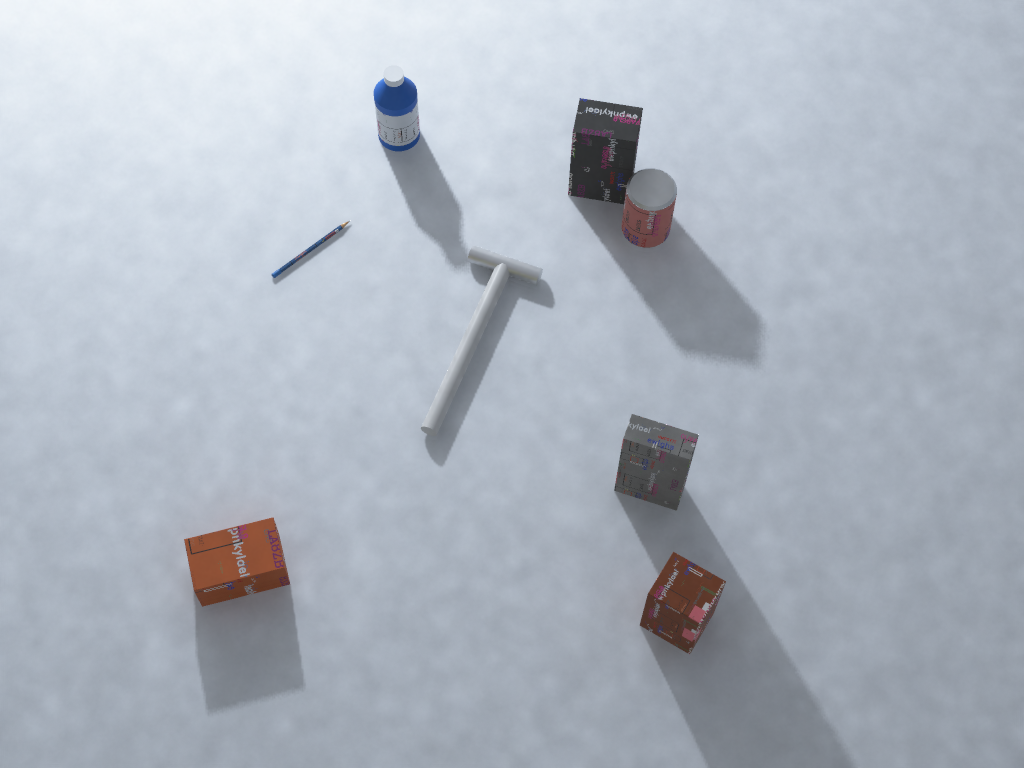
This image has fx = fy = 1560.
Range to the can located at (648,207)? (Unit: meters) Approximately 2.26 m.
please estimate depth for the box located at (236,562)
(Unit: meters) Approximately 2.05 m.
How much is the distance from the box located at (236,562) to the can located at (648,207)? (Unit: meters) Approximately 0.77 m.
